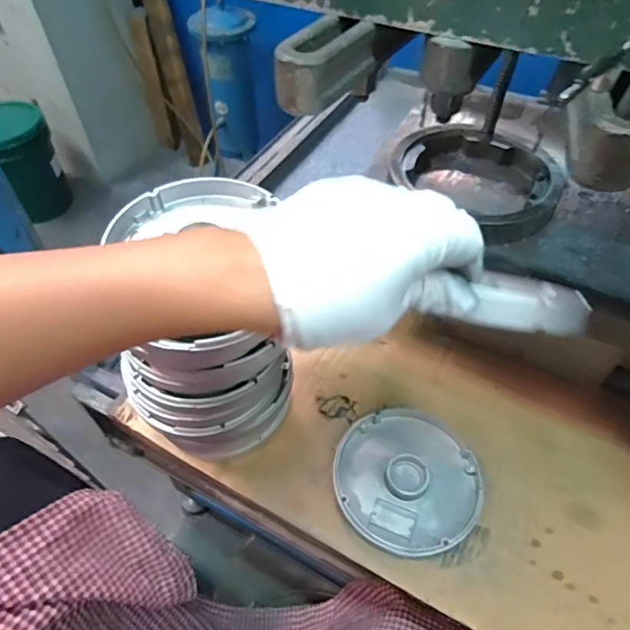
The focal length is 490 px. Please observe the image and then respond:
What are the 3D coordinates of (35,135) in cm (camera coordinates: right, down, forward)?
(-101.1, -65.1, 178.8)

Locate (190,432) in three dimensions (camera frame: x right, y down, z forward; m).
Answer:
(-0.106, 0.100, 0.420)

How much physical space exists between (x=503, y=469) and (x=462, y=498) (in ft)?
0.190

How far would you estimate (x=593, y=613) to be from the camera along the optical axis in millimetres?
419

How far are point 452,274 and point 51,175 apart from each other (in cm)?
204.5

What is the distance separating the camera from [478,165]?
535 millimetres

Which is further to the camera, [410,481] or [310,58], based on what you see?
[410,481]

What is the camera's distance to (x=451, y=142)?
547 mm

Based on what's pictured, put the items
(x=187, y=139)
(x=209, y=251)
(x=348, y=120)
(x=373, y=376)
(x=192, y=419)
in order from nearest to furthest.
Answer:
(x=209, y=251) → (x=192, y=419) → (x=373, y=376) → (x=348, y=120) → (x=187, y=139)

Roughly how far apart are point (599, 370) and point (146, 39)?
2032mm

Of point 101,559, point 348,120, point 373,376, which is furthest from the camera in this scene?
point 348,120

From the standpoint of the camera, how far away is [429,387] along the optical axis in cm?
55.4

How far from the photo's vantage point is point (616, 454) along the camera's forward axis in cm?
50.3

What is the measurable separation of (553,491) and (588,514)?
0.115 ft

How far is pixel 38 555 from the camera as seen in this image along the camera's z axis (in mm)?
428

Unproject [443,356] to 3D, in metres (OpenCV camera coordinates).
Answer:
(0.151, 0.049, 0.580)

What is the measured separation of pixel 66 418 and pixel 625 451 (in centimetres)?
117.3

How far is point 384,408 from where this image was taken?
1.714 feet

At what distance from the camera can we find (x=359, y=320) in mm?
219

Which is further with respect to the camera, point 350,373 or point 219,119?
point 219,119

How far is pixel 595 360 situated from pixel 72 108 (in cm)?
207.9

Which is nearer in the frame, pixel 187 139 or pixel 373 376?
pixel 373 376

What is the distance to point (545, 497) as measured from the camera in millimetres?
484
